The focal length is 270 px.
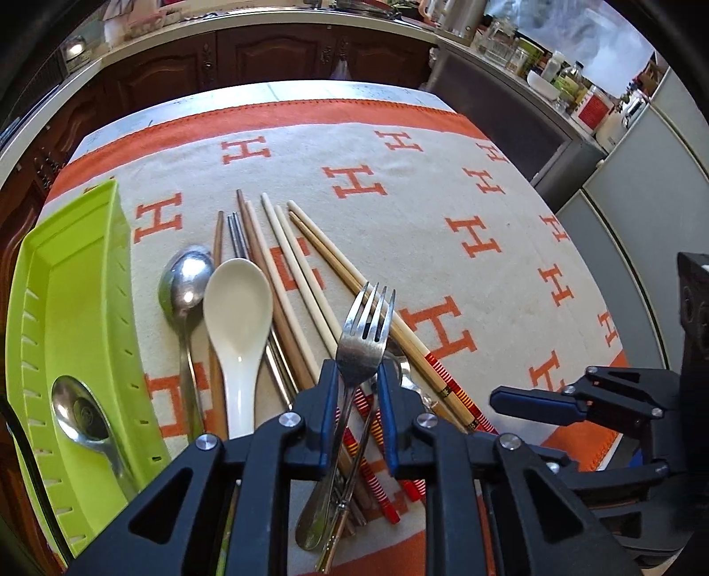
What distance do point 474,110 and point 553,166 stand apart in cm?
32.4

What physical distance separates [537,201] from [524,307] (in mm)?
206

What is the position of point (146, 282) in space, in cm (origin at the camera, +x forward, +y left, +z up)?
(15.1, 14.5, 1.3)

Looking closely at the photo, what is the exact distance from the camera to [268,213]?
0.627 feet

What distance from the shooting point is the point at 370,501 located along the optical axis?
124 mm

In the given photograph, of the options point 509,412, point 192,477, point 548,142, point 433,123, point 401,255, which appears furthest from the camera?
point 548,142

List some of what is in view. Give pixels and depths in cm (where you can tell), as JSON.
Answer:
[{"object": "silver metal spoon", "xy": [184, 284], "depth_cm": 14.7}, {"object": "lime-green slotted plastic tray", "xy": [75, 284]}, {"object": "white ceramic soup spoon", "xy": [237, 310], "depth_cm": 14.3}, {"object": "silver metal fork", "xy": [361, 337], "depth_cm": 12.4}]

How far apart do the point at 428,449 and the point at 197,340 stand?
0.456 feet

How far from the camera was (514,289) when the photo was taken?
0.215 metres

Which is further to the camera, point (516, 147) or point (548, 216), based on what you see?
point (516, 147)

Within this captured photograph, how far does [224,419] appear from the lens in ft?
0.415

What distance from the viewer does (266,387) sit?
143mm

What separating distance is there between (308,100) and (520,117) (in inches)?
23.83

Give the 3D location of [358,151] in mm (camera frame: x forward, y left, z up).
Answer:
(253, -6, 155)

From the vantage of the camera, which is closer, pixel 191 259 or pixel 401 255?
pixel 191 259

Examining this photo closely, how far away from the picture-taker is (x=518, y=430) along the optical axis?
15.8 centimetres

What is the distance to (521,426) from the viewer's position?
0.160 meters

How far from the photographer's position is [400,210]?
0.736 ft
